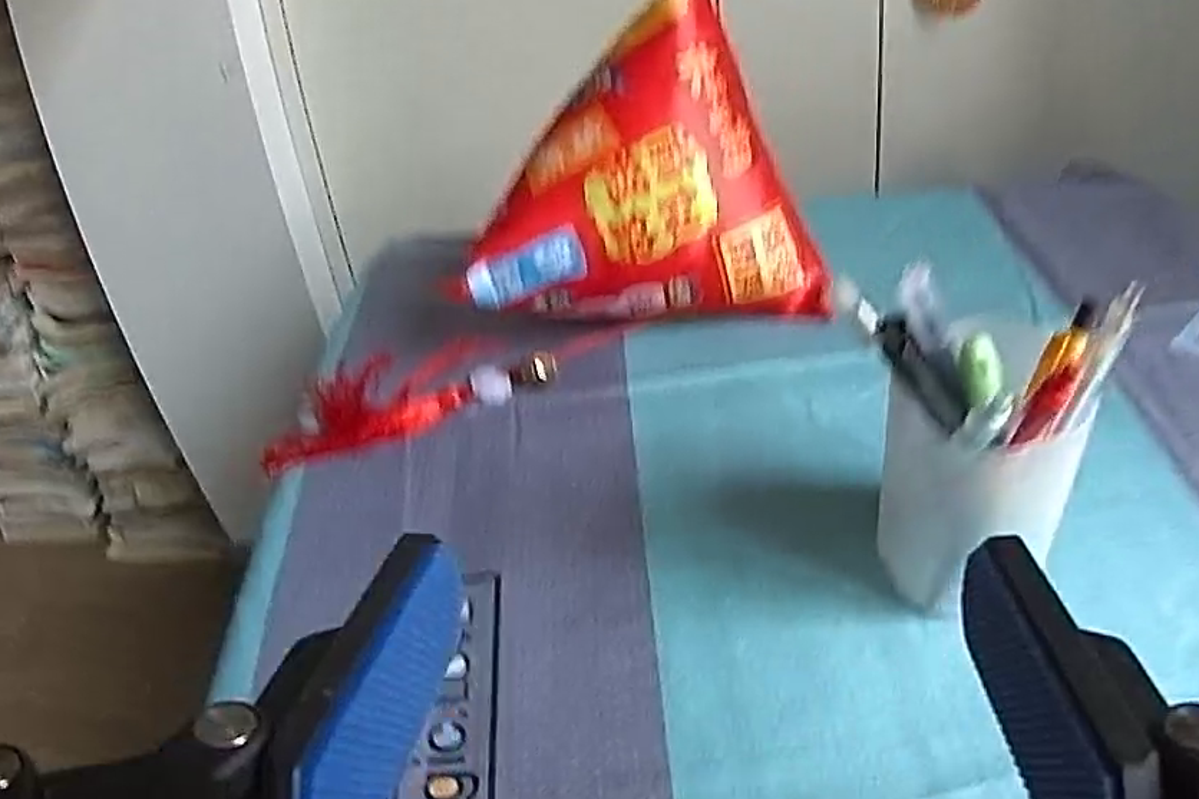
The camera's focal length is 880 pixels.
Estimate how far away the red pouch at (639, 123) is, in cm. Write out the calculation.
Actual size ≈ 15.7 cm
Endpoints: (637, 14), (644, 315)
Size in pixels = √((644 - 637)² + (315 - 14)²) = 301 px
Depth = focal length × actual size / size in pixels = 880 × 15.7 / 301 = 45.9 cm
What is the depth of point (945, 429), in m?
0.276
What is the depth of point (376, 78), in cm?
69.8
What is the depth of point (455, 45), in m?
0.693
